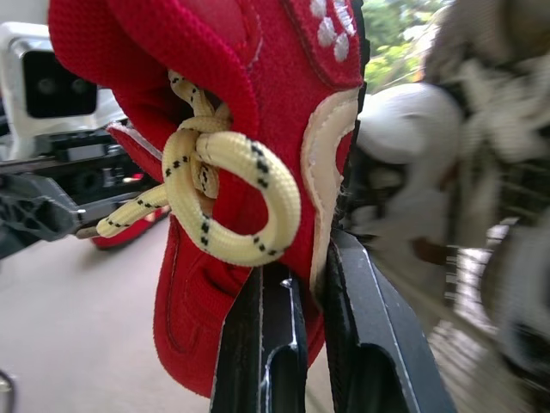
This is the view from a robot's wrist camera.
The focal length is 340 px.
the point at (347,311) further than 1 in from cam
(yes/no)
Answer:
Yes
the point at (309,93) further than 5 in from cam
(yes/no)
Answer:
No
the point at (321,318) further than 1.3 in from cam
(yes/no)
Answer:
Yes
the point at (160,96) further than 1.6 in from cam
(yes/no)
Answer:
Yes
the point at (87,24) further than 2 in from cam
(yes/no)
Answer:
Yes
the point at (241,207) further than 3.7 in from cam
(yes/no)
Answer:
No
